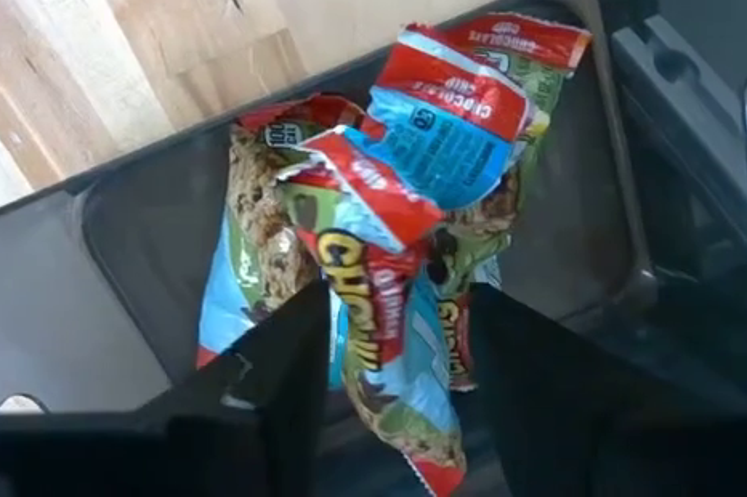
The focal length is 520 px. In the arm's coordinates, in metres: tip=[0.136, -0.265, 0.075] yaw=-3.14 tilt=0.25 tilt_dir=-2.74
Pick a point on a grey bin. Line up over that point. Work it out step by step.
Grey bin: pixel (125, 242)
Spot straight below the gripper: (400, 303)
Gap right in the image ≈ -0.067 m
Gap up in the image ≈ -0.004 m
Image right, in the arm's axes = (cos(yaw), sin(yaw)) = (cos(-3.14), sin(-3.14)) = (-1.000, -0.002)
Image up, in the arm's axes = (-sin(yaw), cos(yaw)) = (0.002, -1.000)
Move = gap right · image right + gap up · image up = -0.067 · (-1.000, -0.002) + (-0.004) · (0.002, -1.000) = (0.067, 0.004) m
New position = tip + move = (0.136, -0.265) + (0.067, 0.004) = (0.203, -0.261) m
Length of the move = √(0.067² + 0.004²) = 0.067 m
Lined up to begin with (within 0.02 m)? 0.067 ≥ 0.02, so no
